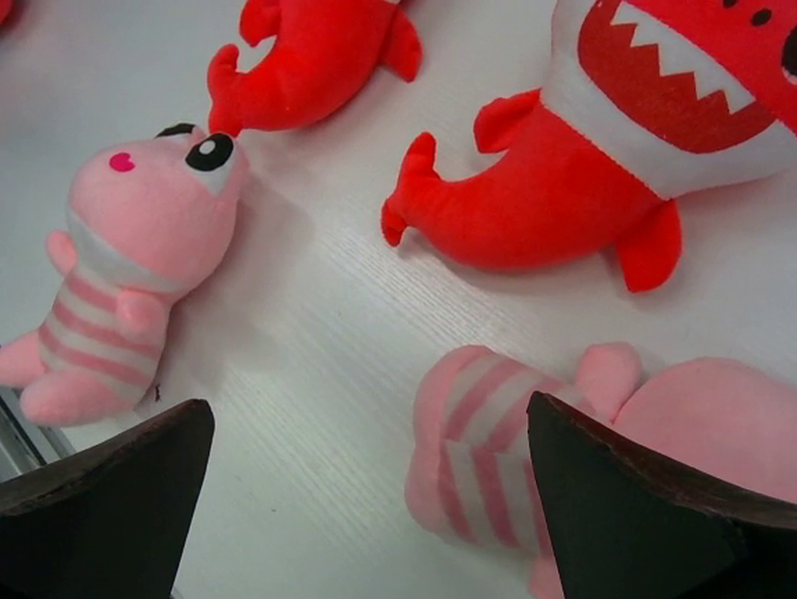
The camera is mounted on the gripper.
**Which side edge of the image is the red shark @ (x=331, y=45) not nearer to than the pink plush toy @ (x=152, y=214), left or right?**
Left

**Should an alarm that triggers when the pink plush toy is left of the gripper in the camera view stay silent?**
No

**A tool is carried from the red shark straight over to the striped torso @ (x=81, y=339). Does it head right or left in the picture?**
Left

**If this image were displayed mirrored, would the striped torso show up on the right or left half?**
Right

